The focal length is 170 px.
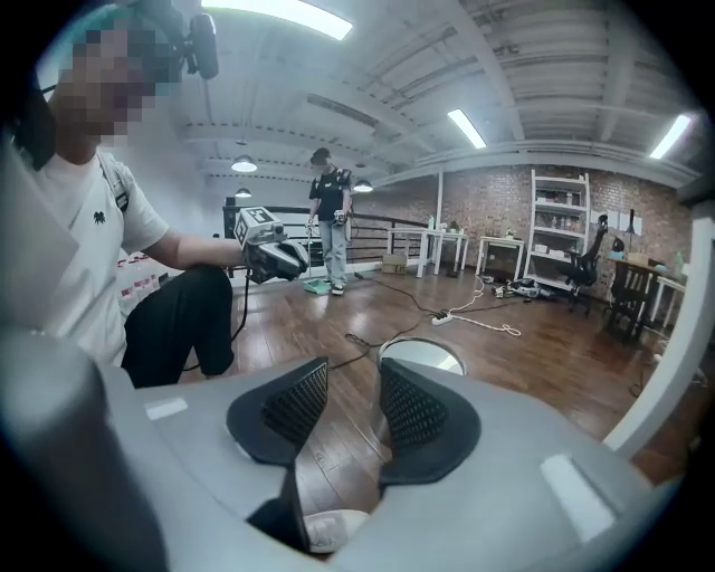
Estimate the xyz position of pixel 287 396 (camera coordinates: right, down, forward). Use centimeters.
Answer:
(-3.2, 5.2, 6.5)

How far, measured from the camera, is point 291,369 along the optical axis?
0.274 feet

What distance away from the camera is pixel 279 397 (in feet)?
0.20

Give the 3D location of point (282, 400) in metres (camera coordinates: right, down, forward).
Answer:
(-0.033, 0.052, 0.061)

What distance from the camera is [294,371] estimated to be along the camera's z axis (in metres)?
0.08

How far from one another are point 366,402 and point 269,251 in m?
0.60

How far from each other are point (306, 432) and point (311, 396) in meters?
0.02

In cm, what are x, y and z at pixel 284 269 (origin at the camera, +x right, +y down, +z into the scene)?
(-14.1, -2.3, 30.6)

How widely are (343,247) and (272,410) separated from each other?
6.045 ft

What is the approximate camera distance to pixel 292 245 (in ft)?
1.14

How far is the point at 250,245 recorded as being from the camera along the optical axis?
298mm

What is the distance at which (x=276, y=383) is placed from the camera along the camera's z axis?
0.07m

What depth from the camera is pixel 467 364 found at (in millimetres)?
724

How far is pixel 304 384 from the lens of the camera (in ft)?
0.26

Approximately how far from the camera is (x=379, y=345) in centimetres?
91.1
